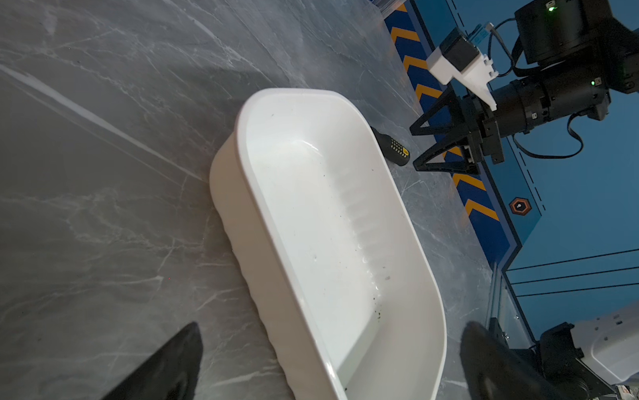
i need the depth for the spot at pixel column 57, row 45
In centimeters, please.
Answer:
Roughly 15.6cm
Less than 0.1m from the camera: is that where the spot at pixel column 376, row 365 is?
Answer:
No
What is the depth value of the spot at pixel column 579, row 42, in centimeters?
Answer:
Roughly 25.9cm
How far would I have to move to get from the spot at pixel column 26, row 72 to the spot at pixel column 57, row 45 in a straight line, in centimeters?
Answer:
Roughly 2.4cm
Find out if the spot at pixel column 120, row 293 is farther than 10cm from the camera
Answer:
Yes
